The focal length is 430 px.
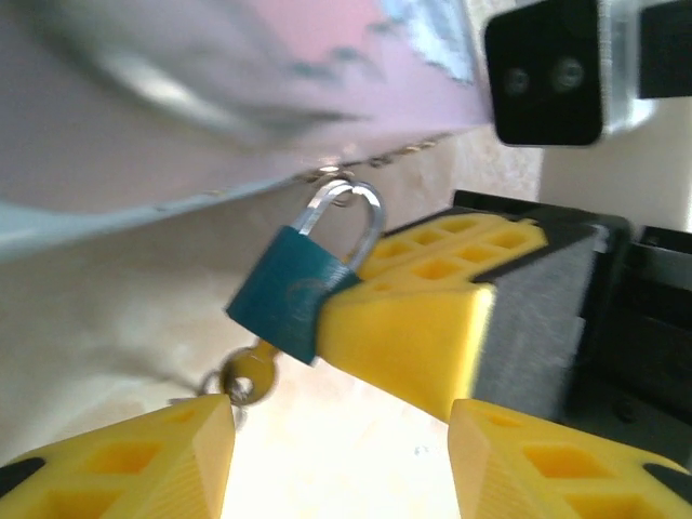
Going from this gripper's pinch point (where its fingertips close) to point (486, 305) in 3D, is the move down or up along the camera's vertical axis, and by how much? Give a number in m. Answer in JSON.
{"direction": "up", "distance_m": 0.025}

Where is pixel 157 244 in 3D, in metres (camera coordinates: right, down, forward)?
(-0.054, -0.005, 0.126)

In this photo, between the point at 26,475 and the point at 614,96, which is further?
the point at 614,96

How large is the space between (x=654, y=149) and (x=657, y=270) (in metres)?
0.039

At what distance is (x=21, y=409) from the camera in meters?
0.095

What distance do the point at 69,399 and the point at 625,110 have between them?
161mm

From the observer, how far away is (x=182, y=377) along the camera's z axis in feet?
0.410

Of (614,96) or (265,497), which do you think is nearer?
(614,96)

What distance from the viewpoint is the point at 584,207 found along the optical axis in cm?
14.2

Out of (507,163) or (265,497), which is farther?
(507,163)

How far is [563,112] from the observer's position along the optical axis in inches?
4.94

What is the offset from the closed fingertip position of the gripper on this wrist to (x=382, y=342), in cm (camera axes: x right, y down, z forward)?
(0.9, -1.6, 0.2)

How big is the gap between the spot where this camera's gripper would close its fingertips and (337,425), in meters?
0.084

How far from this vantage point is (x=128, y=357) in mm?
114

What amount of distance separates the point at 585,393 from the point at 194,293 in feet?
0.385

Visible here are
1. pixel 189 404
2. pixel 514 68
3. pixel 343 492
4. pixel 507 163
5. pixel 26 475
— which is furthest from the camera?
pixel 507 163

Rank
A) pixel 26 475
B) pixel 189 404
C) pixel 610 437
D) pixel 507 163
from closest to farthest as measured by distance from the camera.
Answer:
1. pixel 26 475
2. pixel 189 404
3. pixel 610 437
4. pixel 507 163

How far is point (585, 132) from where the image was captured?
0.122m

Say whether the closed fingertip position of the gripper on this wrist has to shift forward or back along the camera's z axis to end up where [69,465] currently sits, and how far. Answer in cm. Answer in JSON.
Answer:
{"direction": "back", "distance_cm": 3.1}

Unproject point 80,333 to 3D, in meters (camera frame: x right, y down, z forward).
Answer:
(-0.065, 0.018, 0.106)

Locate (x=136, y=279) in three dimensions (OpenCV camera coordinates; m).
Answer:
(-0.057, 0.005, 0.119)

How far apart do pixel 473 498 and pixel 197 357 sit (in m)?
0.086

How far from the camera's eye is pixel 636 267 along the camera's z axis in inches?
4.46

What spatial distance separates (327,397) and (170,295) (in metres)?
0.076

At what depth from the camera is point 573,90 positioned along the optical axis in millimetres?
120

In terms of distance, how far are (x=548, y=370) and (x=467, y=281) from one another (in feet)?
0.115

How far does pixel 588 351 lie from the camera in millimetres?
115
